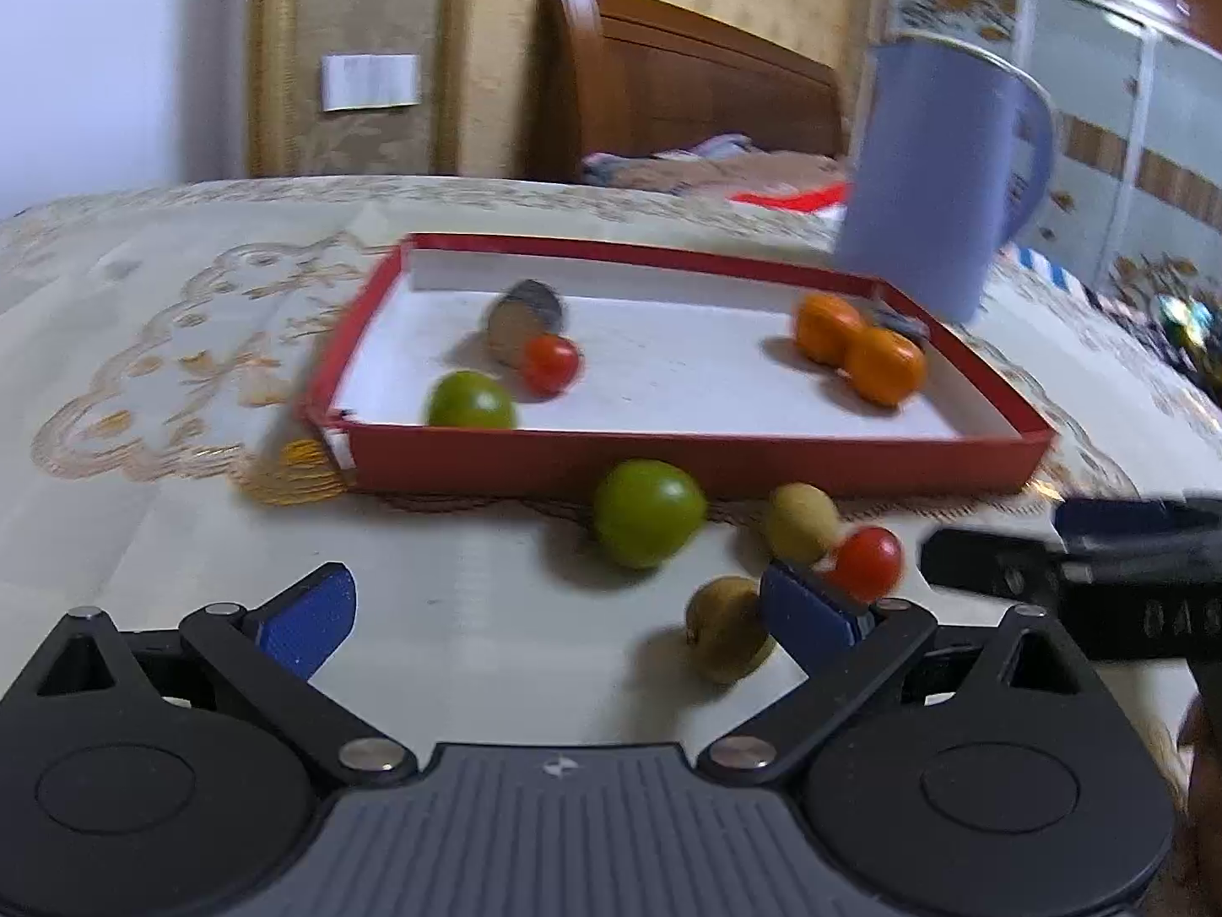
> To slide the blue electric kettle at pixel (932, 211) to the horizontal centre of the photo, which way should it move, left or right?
left
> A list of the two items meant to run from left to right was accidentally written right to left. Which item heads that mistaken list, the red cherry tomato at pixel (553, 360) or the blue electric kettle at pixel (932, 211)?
the blue electric kettle
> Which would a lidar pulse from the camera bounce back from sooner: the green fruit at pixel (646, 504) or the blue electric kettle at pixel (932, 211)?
the green fruit
